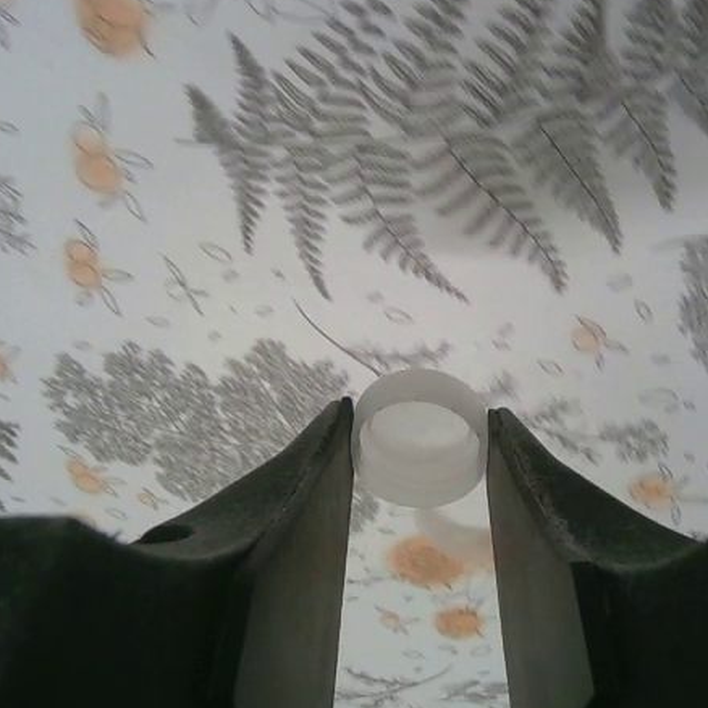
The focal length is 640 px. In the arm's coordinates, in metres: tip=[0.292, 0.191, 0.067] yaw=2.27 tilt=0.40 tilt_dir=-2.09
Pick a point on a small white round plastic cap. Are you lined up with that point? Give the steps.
Small white round plastic cap: pixel (421, 443)
Going straight down, the gripper lands at: (420, 417)
Error right in the image ~ 0.002 m
Error up in the image ~ -0.001 m
Image right, in the arm's axes = (cos(yaw), sin(yaw)) = (cos(2.27), sin(2.27)) = (-0.644, 0.765)
Image up, in the arm's axes = (-sin(yaw), cos(yaw)) = (-0.765, -0.644)
Move = error right * image right + error up * image up = 0.002 * (-0.644, 0.765) + (-0.001) * (-0.765, -0.644) = (-0.001, 0.002) m
New position = tip + move = (0.292, 0.191) + (-0.001, 0.002) = (0.291, 0.193) m
Distance to move = sqrt((-0.001)**2 + 0.002**2) = 0.002 m
Lined up (within 0.02 m)? 0.002 < 0.02, so yes
